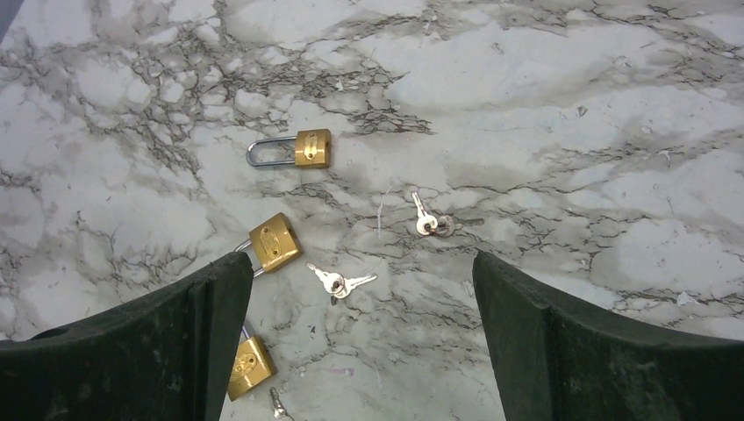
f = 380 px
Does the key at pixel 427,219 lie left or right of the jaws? Right
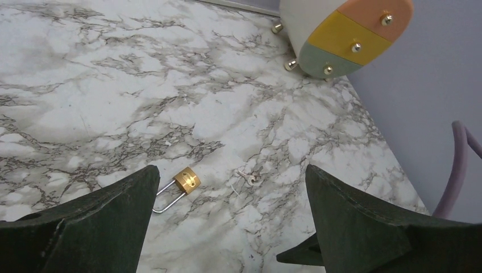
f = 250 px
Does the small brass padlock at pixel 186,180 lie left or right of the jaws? Left
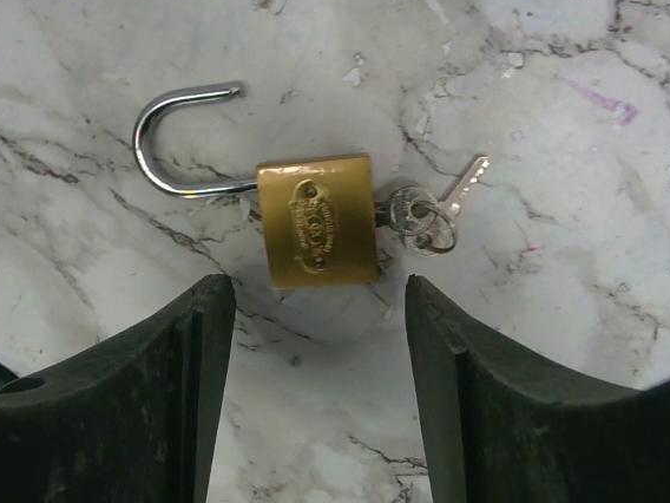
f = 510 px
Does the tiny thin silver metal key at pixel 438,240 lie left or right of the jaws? Right
